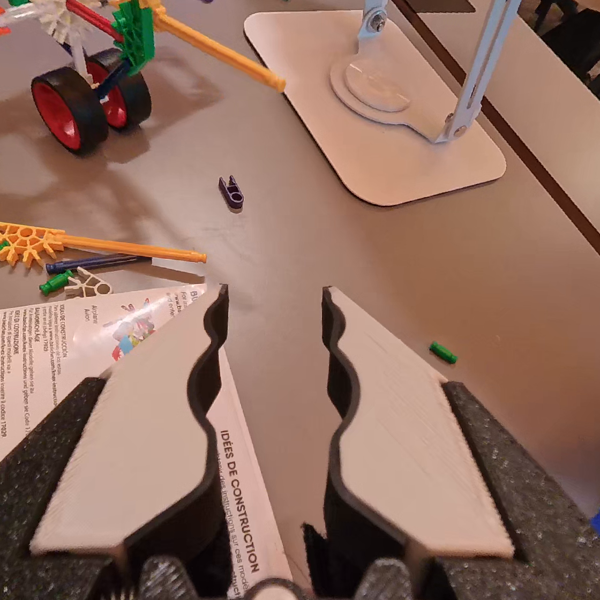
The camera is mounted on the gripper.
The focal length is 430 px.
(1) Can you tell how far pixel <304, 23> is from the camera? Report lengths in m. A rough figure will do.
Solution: approx. 0.42 metres
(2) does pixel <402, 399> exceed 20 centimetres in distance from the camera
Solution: nope
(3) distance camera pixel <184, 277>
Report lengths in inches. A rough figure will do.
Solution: approx. 10 inches
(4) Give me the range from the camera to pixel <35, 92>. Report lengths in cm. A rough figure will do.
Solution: approx. 26 centimetres
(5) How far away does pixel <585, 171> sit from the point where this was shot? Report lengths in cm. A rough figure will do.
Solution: approx. 43 centimetres
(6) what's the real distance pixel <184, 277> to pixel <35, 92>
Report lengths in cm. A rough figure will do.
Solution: approx. 14 centimetres
